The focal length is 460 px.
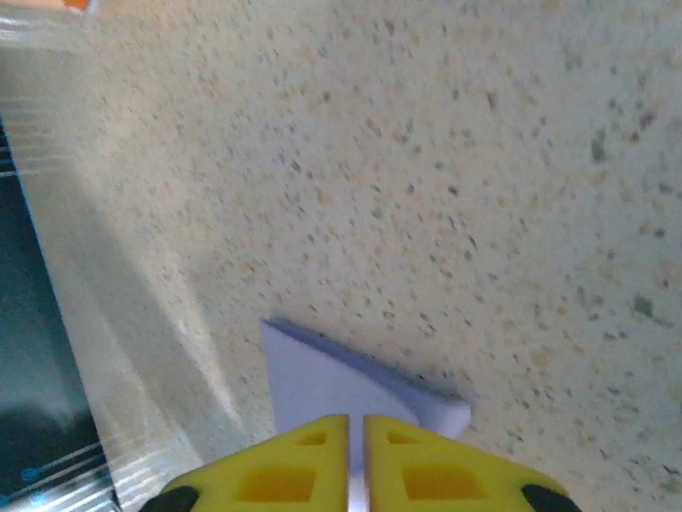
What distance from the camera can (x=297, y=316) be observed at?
0.600 ft

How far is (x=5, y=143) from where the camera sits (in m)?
0.69

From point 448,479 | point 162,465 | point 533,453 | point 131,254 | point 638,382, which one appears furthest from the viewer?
point 162,465

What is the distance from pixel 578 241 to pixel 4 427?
81.0cm

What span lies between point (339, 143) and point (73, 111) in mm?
304

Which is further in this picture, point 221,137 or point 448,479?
point 221,137

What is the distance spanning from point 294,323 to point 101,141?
0.23m

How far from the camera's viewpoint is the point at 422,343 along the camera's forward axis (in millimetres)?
135

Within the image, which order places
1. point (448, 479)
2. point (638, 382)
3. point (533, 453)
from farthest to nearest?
point (533, 453), point (638, 382), point (448, 479)

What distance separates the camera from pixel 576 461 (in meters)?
0.11

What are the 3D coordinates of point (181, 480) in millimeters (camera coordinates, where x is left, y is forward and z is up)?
(23, 66, -33)

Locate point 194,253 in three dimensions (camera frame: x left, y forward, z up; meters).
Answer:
(0.077, 0.245, 0.001)

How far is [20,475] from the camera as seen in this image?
660mm

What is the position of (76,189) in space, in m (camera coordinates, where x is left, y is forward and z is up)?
(0.232, 0.407, 0.058)

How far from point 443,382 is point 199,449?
9.78 inches

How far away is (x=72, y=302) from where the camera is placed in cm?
55.3

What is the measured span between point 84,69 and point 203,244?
6.94 inches

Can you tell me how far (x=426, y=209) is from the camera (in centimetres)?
12.3

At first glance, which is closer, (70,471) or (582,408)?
(582,408)

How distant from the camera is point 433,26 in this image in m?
0.11

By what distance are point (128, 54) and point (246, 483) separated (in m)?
0.25

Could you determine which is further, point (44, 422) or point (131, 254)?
point (44, 422)

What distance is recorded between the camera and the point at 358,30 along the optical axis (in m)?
0.13
